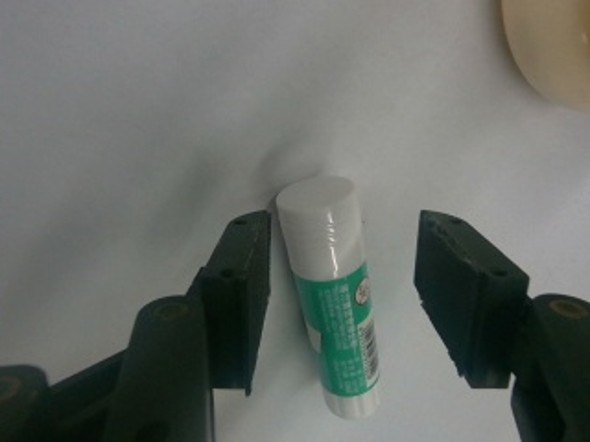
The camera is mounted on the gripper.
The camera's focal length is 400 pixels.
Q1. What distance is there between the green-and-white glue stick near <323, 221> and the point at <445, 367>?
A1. 13.3 cm

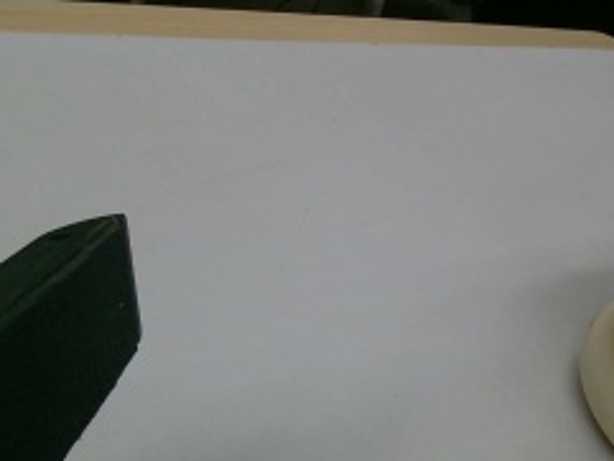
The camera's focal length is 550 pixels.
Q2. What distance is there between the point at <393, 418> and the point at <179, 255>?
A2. 11.8 cm

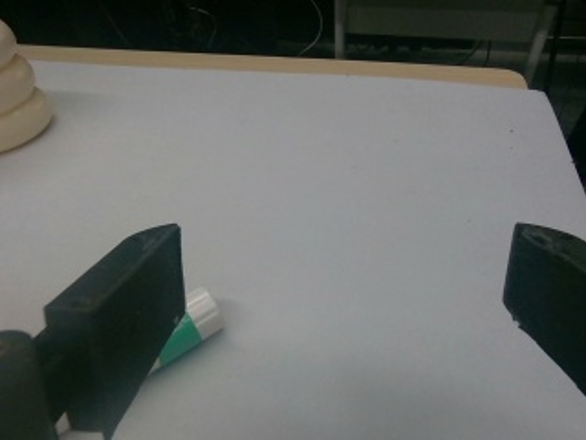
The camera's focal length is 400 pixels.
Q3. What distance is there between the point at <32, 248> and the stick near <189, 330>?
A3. 15.3 cm

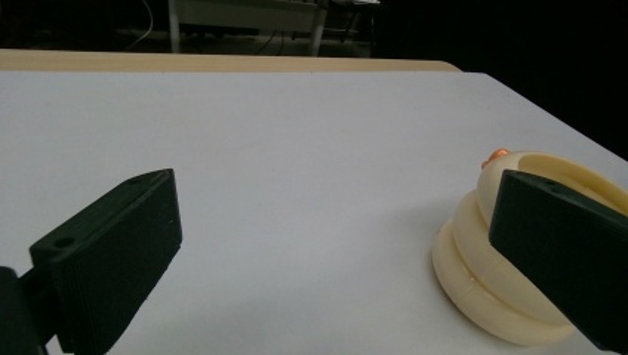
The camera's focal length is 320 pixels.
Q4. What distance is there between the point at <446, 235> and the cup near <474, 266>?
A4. 3.7 cm

